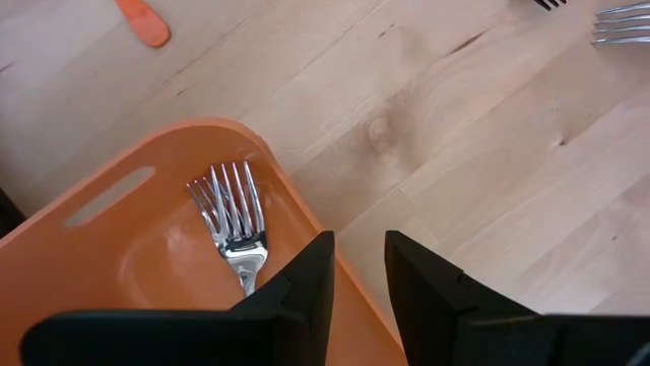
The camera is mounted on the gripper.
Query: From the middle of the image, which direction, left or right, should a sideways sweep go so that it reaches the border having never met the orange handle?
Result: Right.
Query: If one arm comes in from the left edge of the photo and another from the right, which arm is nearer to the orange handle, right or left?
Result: Left.
